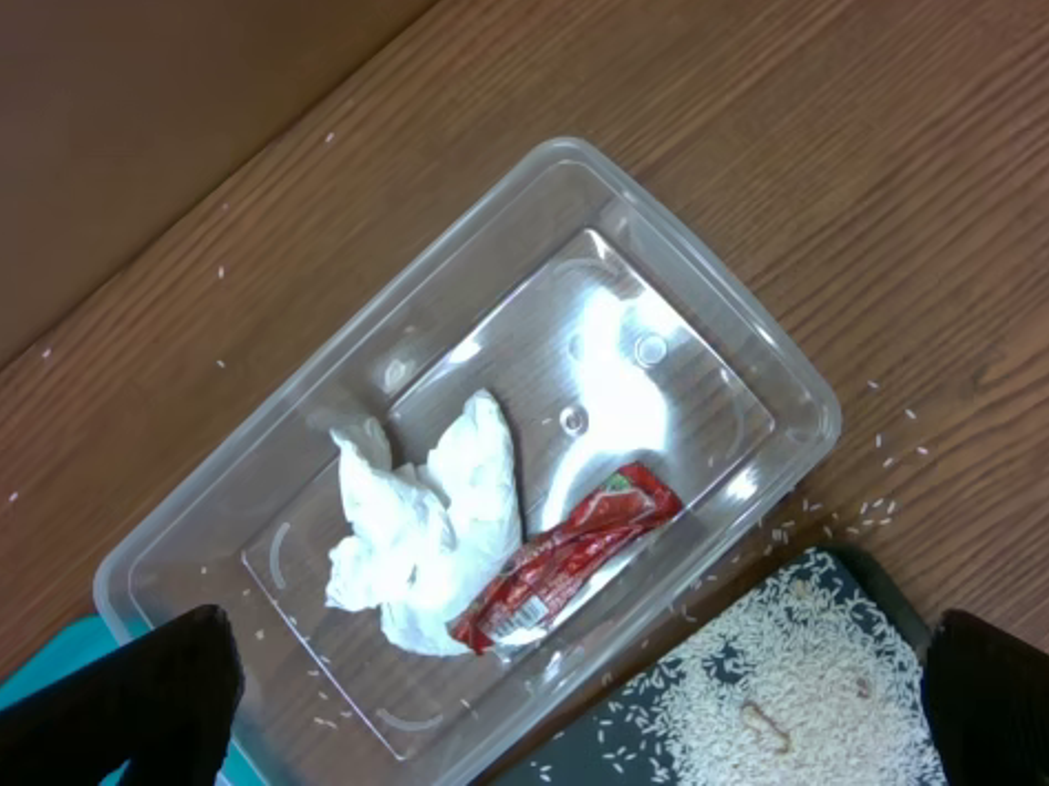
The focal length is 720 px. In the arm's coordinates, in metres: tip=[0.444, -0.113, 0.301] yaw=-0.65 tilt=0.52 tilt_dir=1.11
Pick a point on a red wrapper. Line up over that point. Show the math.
Red wrapper: at (631, 505)
Spot straight below the gripper: (640, 492)
Error right in the picture: about -0.005 m
Error up in the picture: about -0.007 m
Picture right, in the arm's axes = (cos(yaw), sin(yaw)) = (cos(-0.65), sin(-0.65)) = (0.796, -0.605)
Picture up, in the arm's axes = (-sin(yaw), cos(yaw)) = (0.605, 0.796)
Move = error right * picture right + error up * picture up = -0.005 * (0.796, -0.605) + (-0.007) * (0.605, 0.796) = (-0.008, -0.003) m
Target = tip + move = (0.444, -0.113) + (-0.008, -0.003) = (0.436, -0.116) m
Distance to move = sqrt((-0.008)^2 + (-0.003)^2) = 0.009 m
Already lined up (within 0.02 m)? 0.009 < 0.02, so yes
